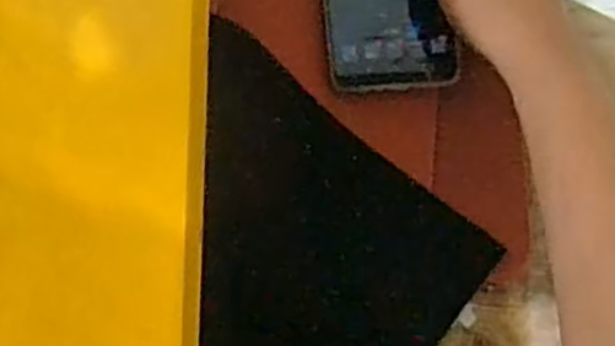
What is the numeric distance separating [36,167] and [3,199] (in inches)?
0.80

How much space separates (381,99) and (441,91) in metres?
0.036

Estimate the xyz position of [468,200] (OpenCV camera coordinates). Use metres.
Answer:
(0.096, 0.016, 0.497)

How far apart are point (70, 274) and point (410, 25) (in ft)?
0.785

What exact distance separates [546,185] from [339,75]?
143 millimetres

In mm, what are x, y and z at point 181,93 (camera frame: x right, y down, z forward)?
(-54, -34, 353)

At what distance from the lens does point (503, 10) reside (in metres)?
0.412

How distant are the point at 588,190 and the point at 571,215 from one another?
0.045ft

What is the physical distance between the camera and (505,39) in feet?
1.353

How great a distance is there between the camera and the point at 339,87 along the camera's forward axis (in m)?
0.483

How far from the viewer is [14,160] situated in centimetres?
36.1

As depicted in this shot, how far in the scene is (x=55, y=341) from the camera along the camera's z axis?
35.5 cm

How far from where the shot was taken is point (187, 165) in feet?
1.162

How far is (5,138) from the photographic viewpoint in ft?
1.184

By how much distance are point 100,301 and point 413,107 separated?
22.2 cm

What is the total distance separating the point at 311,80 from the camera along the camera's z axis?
1.576 feet

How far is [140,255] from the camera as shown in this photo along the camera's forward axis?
1.163 ft

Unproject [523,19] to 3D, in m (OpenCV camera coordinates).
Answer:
(0.106, -0.076, 0.407)
